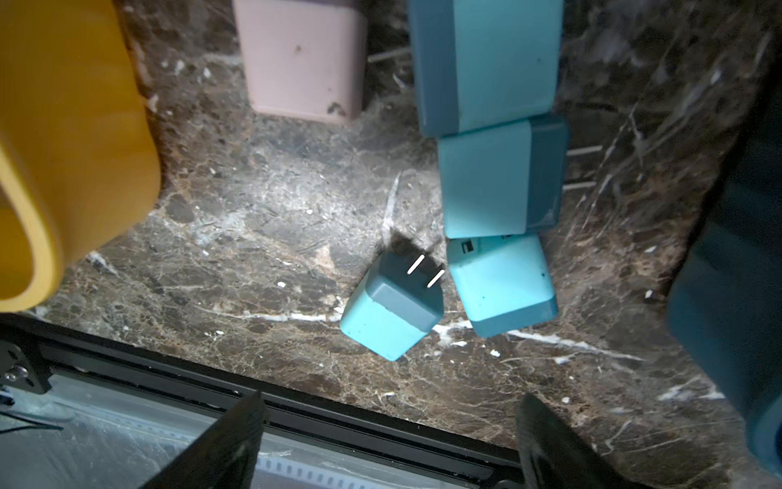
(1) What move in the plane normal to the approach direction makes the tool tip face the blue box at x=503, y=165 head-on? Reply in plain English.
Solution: Needs 0.042 meters right and 0.068 meters up to point at the blue box at x=503, y=165.
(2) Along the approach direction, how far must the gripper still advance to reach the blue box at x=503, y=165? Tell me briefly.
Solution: It's 0.041 meters.
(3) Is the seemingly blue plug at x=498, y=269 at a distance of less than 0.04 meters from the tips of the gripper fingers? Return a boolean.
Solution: false
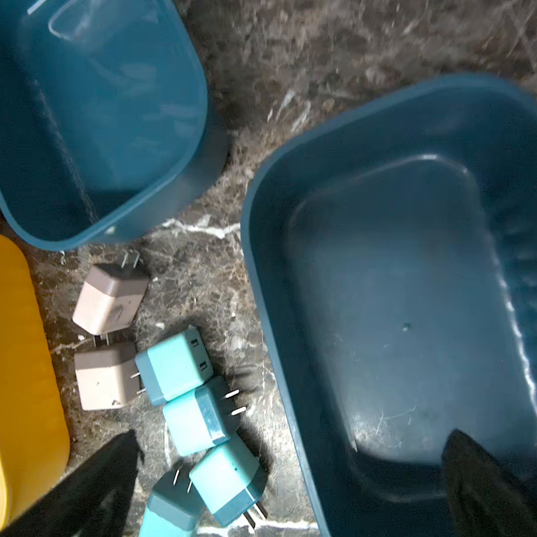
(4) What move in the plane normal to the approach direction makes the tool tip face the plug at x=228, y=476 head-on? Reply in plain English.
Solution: Needs 0.042 meters left and 0.132 meters down to point at the plug at x=228, y=476.
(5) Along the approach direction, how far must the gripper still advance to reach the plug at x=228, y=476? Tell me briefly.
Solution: It's 0.071 meters.
